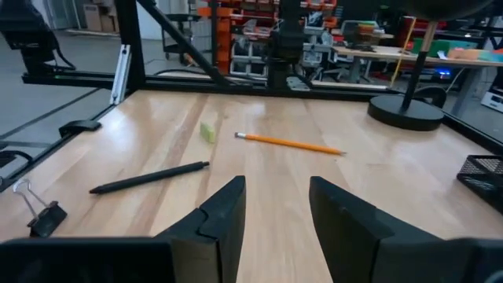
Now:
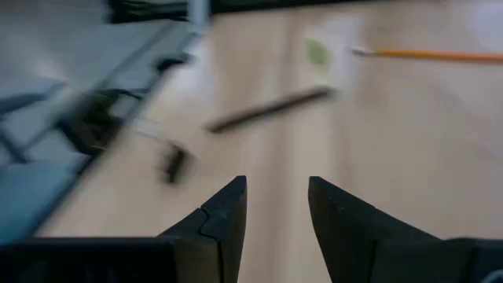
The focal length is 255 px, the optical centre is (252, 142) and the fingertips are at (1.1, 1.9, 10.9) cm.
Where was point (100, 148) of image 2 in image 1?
out of view
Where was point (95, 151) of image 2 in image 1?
out of view
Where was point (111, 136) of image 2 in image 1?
out of view
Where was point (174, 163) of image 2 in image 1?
[42, 219]
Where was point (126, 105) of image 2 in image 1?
[15, 166]
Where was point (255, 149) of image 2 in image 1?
[129, 210]
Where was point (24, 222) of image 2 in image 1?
out of view
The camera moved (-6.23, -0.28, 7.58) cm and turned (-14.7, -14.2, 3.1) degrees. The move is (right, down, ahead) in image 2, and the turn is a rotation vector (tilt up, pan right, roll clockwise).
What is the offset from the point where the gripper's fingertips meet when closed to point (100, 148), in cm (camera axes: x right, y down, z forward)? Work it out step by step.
In image 1: out of view, so can't triangulate
Estimated depth ≈ 24.6 cm
Right of the camera ≈ -14.8 cm
Down from the camera ≈ 0.5 cm
Offset = (right, down, depth) - fingertips = (-14.8, 0.5, 24.6) - (1.1, 1.9, 10.9) = (-15.9, -1.4, 13.7) cm
Is that point where the fingertips would close? no
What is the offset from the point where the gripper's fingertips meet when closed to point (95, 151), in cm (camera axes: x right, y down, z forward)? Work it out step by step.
In image 1: out of view, so can't triangulate
Estimated depth ≈ 24.5 cm
Right of the camera = (x - centre x) * depth / focal length = (95 - 252) * 24.5 / 255 = -15.1 cm
Down from the camera = (y - centre y) * depth / focal length = (151 - 142) * 24.5 / 255 = 0.9 cm
Offset = (right, down, depth) - fingertips = (-15.1, 0.9, 24.5) - (1.1, 1.9, 10.9) = (-16.2, -1.0, 13.6) cm
Is that point where the fingertips would close? no
